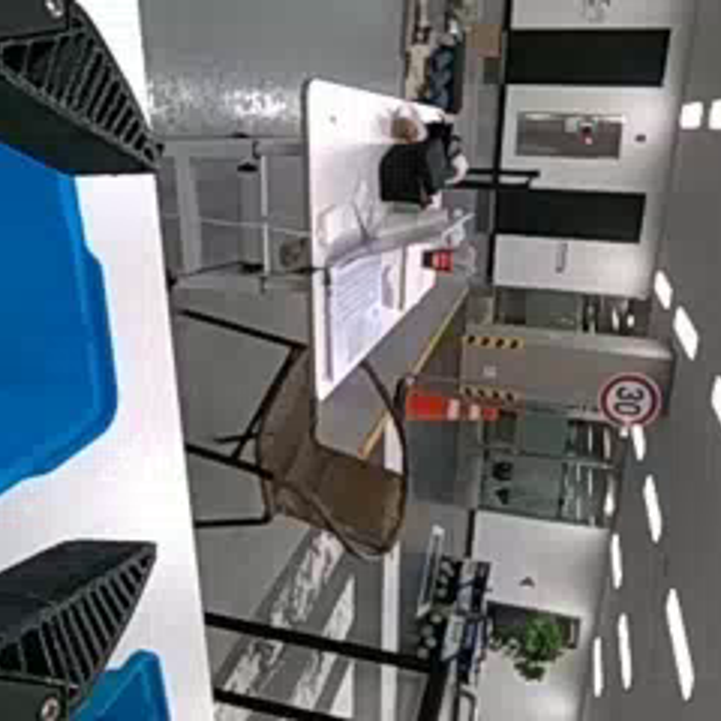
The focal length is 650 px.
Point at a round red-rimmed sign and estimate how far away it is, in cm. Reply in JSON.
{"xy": [629, 392], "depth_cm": 488.2}
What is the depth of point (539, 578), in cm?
945.9
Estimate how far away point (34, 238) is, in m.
0.413
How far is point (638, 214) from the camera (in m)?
9.303
